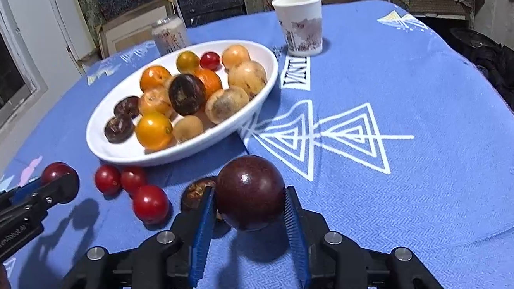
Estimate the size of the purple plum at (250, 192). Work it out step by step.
True span ≈ 3.9 cm
Edge pixels: (250, 155), (250, 230)
Span in the image = 230 - 155 = 75 px
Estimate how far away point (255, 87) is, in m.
0.243
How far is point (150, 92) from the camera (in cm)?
25.7
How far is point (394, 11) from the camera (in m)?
0.389
